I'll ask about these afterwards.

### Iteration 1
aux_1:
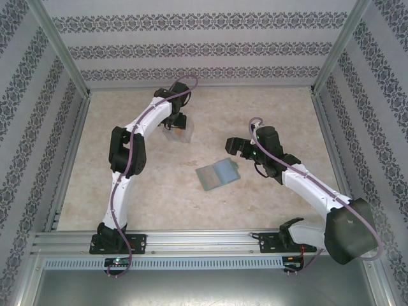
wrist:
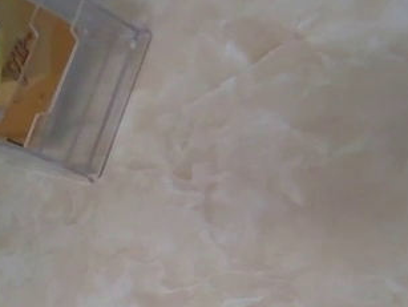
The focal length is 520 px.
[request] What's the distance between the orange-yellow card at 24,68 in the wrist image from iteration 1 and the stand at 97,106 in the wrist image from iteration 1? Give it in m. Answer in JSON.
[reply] {"result_m": 0.055}
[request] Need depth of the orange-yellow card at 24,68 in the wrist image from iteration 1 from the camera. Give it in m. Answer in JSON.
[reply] {"result_m": 0.320}

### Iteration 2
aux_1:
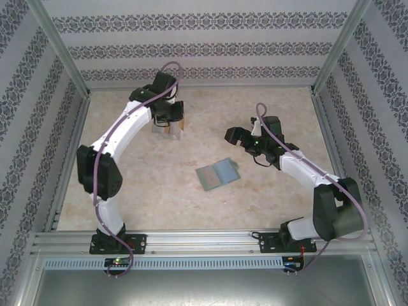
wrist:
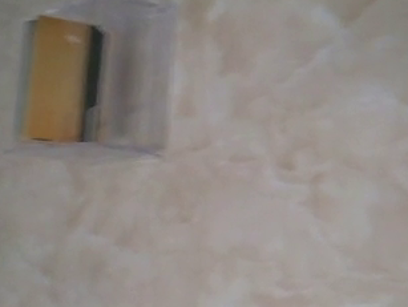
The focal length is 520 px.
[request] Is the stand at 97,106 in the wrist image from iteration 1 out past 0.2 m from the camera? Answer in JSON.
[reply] {"result": true}
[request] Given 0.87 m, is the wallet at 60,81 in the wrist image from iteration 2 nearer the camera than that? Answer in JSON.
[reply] {"result": true}
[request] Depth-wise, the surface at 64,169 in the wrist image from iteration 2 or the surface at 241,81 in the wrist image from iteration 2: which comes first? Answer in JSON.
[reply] {"result": "surface at 241,81 in the wrist image from iteration 2"}
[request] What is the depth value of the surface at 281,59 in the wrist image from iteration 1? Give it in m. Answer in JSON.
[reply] {"result_m": 0.290}
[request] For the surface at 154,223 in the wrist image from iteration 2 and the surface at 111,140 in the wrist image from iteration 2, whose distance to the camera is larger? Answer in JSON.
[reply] {"result": "surface at 111,140 in the wrist image from iteration 2"}
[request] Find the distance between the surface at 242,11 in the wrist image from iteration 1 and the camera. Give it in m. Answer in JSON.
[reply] {"result_m": 0.318}
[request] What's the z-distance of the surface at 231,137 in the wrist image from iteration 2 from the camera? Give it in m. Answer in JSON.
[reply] {"result_m": 0.305}
